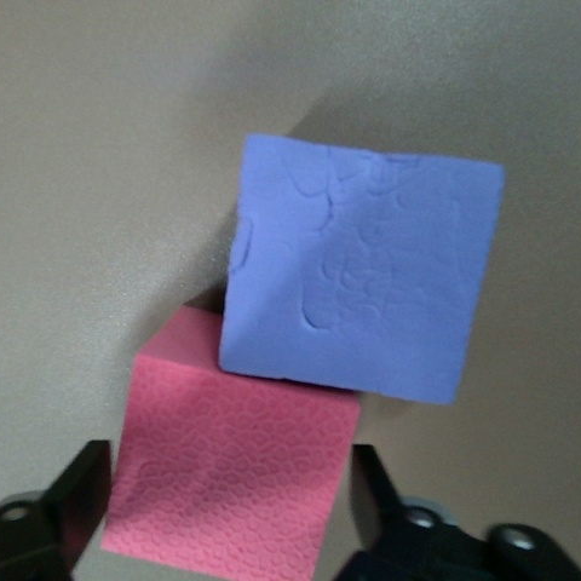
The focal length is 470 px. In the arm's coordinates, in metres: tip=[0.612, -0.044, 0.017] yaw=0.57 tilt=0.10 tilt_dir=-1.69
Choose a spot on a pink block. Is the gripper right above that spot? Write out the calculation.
Pink block: at (226, 479)
Spot straight below the gripper: (231, 473)
Offset right in the image: about 0.004 m
Offset up in the image: about 0.019 m
Image right, in the arm's axes = (cos(yaw), sin(yaw)) = (cos(0.57), sin(0.57)) = (0.842, 0.540)
Image up, in the arm's axes = (-sin(yaw), cos(yaw)) = (-0.540, 0.842)
Move = offset right * image right + offset up * image up = 0.004 * (0.842, 0.540) + 0.019 * (-0.540, 0.842) = (-0.007, 0.018) m
New position = tip + move = (0.612, -0.044) + (-0.007, 0.018) = (0.605, -0.026) m
Length of the move = sqrt((-0.007)^2 + 0.018^2) = 0.019 m
Lined up (within 0.02 m)? 0.019 < 0.02, so yes
